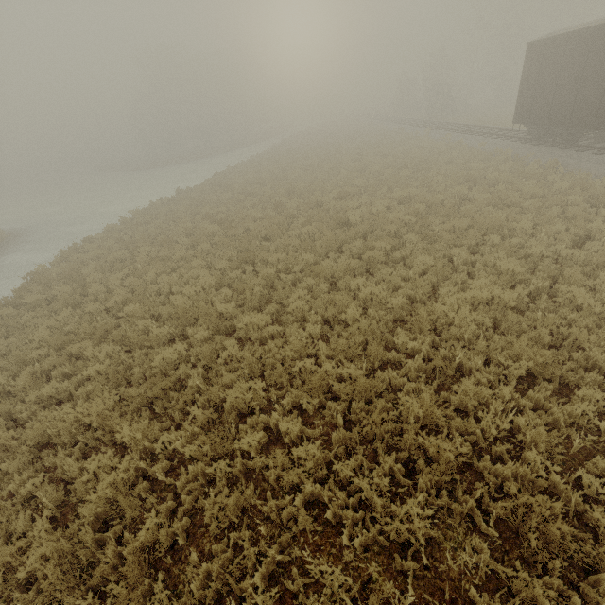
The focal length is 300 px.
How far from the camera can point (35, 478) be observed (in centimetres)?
517

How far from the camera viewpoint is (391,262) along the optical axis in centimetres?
995

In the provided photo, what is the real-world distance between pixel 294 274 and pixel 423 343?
4.85 m

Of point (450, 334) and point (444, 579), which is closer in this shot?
point (444, 579)

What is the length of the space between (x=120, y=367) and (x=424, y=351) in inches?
282

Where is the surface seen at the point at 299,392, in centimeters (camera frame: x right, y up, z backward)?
(-6, -172, -577)

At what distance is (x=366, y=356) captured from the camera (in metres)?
6.26

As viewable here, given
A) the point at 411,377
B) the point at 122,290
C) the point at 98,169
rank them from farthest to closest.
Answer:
the point at 98,169
the point at 122,290
the point at 411,377

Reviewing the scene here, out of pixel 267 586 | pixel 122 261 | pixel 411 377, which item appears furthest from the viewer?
pixel 122 261

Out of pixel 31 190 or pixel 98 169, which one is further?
pixel 98 169

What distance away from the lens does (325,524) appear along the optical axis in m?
4.23

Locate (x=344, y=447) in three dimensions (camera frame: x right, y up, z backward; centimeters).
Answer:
(68, -235, -490)

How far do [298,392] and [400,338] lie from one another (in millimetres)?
2446

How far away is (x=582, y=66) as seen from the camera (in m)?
13.1

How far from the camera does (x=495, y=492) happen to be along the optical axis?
4.20 meters

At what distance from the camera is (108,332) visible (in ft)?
28.0

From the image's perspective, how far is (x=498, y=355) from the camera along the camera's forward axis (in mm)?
5660

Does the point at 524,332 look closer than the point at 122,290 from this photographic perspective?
Yes

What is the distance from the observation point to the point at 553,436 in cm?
469

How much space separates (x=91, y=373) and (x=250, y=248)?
23.0ft

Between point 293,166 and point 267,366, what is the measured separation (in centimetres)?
2288

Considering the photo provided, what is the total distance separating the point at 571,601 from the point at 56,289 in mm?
15907
